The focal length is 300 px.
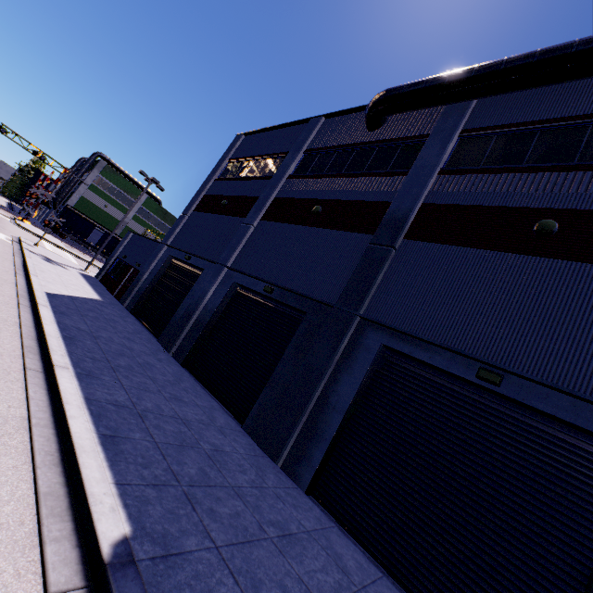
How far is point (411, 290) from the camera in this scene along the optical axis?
8.73 metres

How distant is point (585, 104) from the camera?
8.48 meters

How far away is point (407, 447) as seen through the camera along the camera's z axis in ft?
23.7

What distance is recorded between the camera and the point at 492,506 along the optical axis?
593 cm

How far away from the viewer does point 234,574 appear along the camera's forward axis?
12.8 feet

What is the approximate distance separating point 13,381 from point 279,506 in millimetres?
5819

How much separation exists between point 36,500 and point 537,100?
1508cm

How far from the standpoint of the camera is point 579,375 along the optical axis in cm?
588

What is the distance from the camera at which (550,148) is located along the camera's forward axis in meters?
8.55

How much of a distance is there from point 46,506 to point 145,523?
1.17 metres

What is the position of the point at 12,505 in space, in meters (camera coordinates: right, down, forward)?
(-3.30, 2.43, 3.45)

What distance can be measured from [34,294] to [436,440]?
13.9m

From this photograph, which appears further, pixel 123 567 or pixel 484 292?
pixel 484 292

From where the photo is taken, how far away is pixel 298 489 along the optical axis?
7.57 meters

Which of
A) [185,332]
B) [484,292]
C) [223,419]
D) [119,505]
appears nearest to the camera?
[119,505]

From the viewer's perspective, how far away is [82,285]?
18188 millimetres

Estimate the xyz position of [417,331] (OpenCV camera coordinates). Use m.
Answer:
(3.29, 0.95, 8.08)

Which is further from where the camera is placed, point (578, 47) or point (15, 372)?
point (578, 47)

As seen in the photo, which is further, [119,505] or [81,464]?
[81,464]

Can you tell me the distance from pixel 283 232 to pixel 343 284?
4.78 meters

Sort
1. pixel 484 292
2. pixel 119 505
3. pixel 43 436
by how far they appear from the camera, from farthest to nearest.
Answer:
pixel 484 292 → pixel 43 436 → pixel 119 505

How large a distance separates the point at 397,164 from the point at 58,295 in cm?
1516

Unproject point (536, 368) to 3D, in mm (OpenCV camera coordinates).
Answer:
(5093, 1527, 6305)
